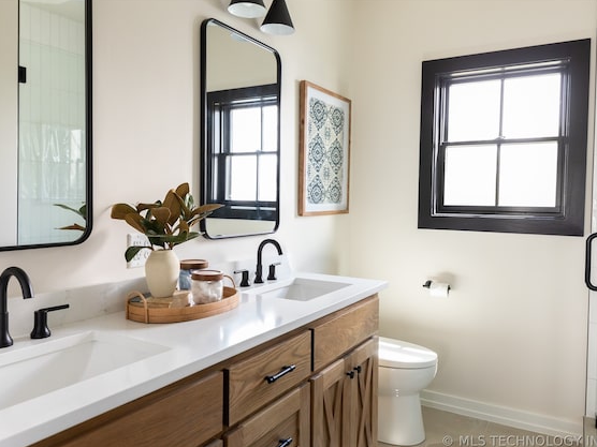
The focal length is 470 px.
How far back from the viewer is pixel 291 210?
258 cm

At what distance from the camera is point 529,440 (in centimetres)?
254

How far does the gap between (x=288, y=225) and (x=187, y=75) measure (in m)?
0.99

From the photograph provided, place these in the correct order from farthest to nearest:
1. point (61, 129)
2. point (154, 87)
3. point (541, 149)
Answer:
point (541, 149) → point (154, 87) → point (61, 129)

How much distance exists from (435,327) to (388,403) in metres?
0.64

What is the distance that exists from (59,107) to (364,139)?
205 cm

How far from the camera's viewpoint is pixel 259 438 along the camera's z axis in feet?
4.45

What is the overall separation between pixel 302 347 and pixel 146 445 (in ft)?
2.15

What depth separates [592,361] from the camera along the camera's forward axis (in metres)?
2.44

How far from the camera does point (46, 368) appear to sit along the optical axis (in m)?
1.23

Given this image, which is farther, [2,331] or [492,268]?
[492,268]

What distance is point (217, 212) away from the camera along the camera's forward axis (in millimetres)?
2031

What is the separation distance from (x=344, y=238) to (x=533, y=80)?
146 cm

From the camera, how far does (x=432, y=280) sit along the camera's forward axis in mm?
2882

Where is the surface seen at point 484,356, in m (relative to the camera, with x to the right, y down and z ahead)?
(1.11, 0.79, 2.77)

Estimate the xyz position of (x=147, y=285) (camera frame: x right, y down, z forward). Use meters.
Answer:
(-0.52, 0.21, 1.63)

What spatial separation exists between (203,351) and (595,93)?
2409 mm

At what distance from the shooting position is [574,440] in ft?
8.24

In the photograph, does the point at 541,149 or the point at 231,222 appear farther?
the point at 541,149

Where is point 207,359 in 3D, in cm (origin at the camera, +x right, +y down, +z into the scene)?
(-22, 33, 114)

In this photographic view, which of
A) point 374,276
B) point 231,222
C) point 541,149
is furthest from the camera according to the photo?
point 374,276

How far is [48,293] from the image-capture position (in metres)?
1.38

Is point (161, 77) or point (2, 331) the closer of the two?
point (2, 331)
